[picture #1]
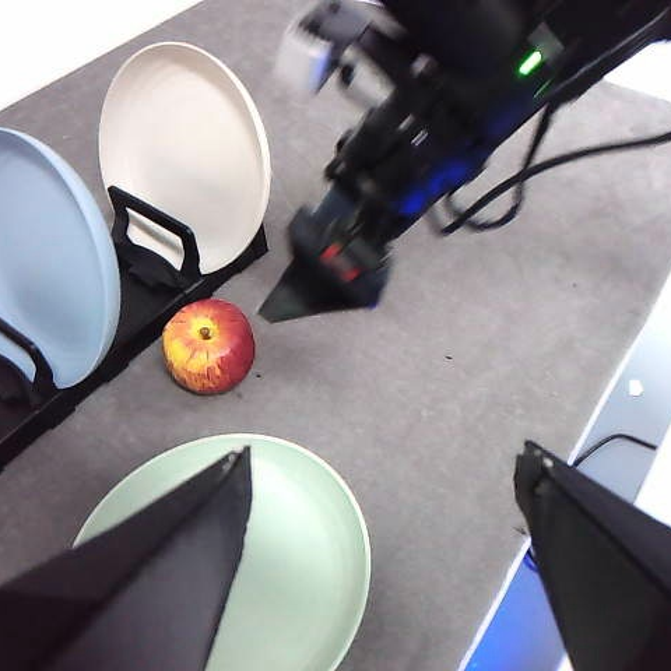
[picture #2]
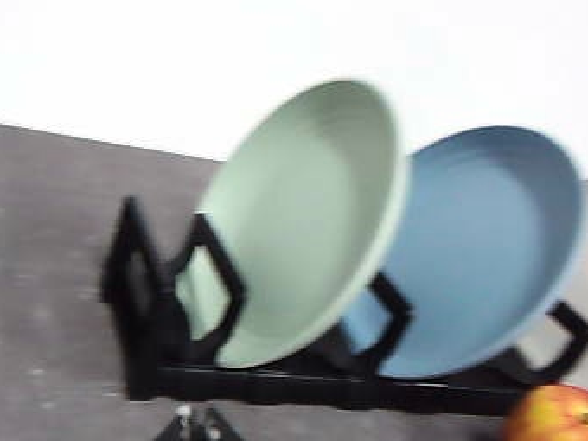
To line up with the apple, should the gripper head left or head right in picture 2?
right

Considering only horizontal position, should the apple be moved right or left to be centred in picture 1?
right

